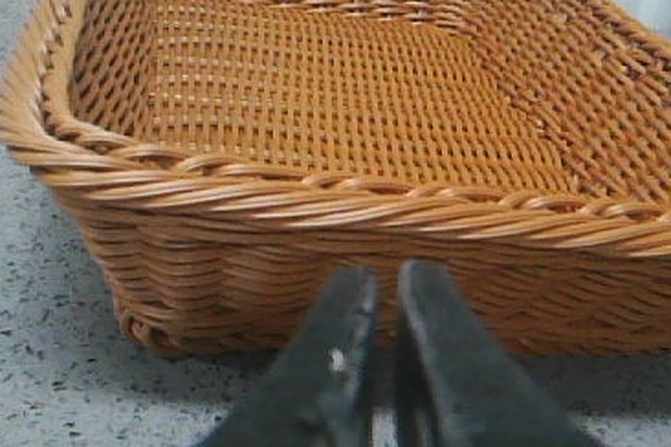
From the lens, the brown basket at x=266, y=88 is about 14.7 inches away.
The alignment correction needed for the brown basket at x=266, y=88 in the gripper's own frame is 1.8 inches left and 1.9 inches down.
